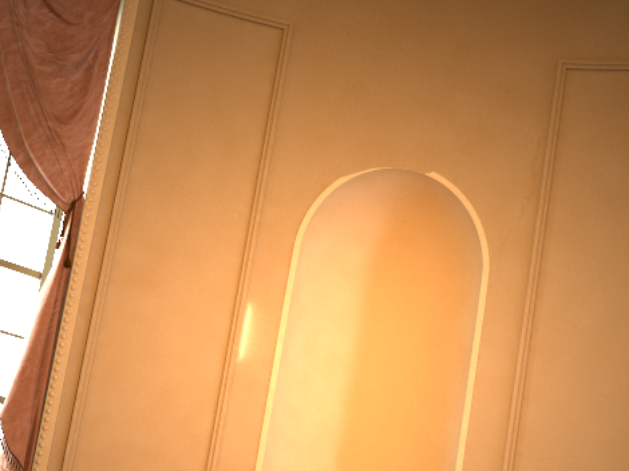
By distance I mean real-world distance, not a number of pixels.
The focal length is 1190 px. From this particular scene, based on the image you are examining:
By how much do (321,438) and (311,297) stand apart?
0.72 m

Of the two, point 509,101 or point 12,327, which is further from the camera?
point 509,101

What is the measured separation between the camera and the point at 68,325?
5.43 m

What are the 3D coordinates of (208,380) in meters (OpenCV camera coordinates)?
(-0.50, 0.68, 5.58)

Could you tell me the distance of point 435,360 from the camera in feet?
19.7

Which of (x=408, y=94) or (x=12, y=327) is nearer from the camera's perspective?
(x=12, y=327)

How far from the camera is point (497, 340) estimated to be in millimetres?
5641

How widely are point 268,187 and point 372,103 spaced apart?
2.26 feet

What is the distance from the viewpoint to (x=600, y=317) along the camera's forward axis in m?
5.56

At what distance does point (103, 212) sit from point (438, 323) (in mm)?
1773

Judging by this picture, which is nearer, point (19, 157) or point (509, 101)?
point (19, 157)

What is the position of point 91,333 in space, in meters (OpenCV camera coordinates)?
(-1.03, 0.45, 5.45)

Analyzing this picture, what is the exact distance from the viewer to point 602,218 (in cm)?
570

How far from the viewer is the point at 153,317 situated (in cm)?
558

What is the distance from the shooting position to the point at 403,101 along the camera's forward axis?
605cm

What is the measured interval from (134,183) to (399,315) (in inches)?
60.3

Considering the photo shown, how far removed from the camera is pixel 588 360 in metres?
5.50

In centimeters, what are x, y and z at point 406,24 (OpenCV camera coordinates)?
(46, -105, 617)

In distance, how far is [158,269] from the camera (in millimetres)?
5644

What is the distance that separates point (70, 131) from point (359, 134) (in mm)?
1410

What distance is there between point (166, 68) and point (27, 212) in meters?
0.97
